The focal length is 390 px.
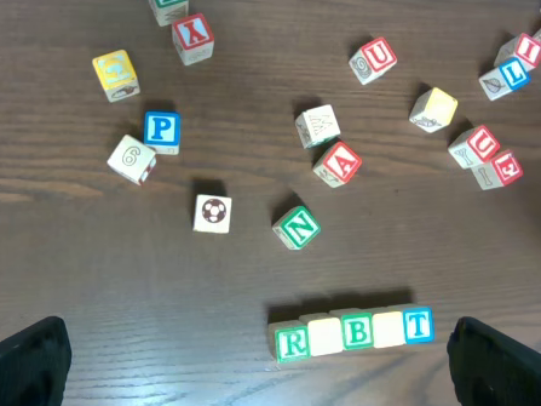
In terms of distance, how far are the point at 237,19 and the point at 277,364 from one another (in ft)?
1.116

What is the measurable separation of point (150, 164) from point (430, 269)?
0.975ft

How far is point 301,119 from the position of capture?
0.376 m

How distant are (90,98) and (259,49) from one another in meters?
0.173

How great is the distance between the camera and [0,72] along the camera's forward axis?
34.2 cm

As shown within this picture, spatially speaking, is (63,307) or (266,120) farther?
(266,120)

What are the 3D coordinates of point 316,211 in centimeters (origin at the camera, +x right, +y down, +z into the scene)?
(4.5, 0.8, 39.2)

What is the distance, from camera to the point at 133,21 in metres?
0.375

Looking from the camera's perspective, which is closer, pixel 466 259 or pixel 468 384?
pixel 468 384

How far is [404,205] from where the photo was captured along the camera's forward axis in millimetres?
414

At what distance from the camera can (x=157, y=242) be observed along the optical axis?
1.163 feet

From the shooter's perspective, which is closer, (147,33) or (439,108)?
(147,33)

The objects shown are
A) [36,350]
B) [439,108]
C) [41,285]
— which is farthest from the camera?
[439,108]

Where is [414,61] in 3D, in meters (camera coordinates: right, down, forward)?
(0.159, -0.157, 0.439)

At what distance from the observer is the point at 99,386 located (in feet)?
1.080

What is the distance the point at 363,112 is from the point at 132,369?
0.334 metres

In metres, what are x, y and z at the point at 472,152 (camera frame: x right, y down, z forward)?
(0.205, -0.052, 0.406)

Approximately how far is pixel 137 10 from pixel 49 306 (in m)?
0.286

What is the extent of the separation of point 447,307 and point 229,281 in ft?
0.747

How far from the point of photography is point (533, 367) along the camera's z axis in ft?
0.224

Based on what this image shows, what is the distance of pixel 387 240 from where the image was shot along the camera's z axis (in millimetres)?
405

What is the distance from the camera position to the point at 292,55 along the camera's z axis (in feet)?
1.335

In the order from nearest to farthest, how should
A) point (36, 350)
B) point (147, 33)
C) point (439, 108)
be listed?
point (36, 350)
point (147, 33)
point (439, 108)
